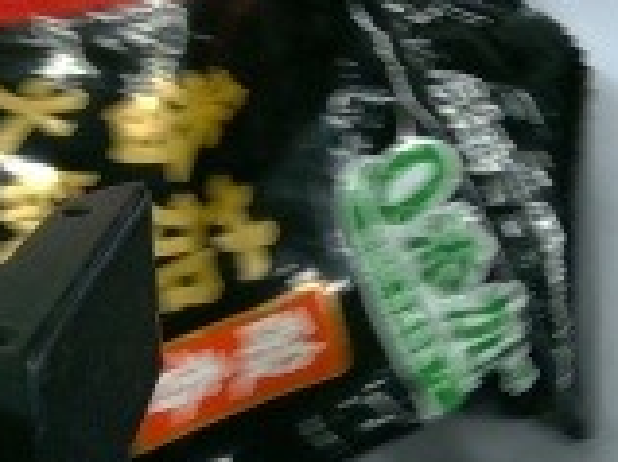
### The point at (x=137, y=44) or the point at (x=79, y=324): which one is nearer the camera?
The point at (x=79, y=324).

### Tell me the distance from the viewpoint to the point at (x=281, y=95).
0.128 m.

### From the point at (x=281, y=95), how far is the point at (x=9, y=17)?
0.057 m.

